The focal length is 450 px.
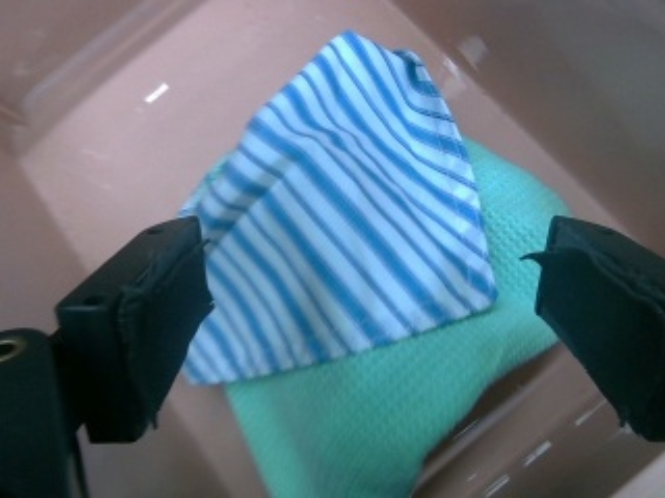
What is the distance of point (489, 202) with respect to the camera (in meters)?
0.142

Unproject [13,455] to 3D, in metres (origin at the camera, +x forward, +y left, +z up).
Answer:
(0.051, 0.036, -0.023)

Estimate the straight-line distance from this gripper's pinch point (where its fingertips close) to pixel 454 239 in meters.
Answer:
0.034

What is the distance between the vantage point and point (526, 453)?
0.157 meters

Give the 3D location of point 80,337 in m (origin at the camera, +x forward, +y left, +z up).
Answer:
(0.070, 0.039, -0.014)

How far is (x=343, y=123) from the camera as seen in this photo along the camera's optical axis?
14.7 centimetres

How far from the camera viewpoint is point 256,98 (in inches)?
7.67

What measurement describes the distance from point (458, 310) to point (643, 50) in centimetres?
9.2

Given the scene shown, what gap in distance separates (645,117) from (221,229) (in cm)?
14.0

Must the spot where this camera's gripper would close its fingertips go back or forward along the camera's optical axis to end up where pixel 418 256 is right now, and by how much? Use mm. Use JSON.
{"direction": "forward", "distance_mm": 23}

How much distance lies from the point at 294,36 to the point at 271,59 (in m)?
0.014

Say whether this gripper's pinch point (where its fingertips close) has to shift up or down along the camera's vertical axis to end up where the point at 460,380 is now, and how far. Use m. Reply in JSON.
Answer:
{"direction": "down", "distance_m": 0.036}

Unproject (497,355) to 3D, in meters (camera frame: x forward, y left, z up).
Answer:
(0.131, -0.048, -0.031)

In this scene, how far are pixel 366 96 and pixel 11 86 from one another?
0.543 ft

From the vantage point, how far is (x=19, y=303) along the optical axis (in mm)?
150

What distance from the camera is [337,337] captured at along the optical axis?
136 mm

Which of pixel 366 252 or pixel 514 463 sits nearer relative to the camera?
pixel 366 252

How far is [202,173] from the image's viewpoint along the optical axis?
193 mm

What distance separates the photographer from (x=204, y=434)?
175 mm

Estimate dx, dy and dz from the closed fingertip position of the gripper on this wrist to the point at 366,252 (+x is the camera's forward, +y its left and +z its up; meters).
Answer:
(0.025, 0.002, 0.001)

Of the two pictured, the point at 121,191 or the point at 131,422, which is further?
the point at 121,191

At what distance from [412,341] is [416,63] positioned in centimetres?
9.2

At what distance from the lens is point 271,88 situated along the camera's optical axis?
0.195 metres

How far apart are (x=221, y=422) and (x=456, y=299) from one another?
10.4cm

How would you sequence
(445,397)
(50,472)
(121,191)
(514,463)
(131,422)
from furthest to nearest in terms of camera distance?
1. (121,191)
2. (514,463)
3. (445,397)
4. (131,422)
5. (50,472)

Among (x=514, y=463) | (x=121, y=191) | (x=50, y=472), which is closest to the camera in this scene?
(x=50, y=472)

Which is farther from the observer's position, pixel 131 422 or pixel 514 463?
pixel 514 463
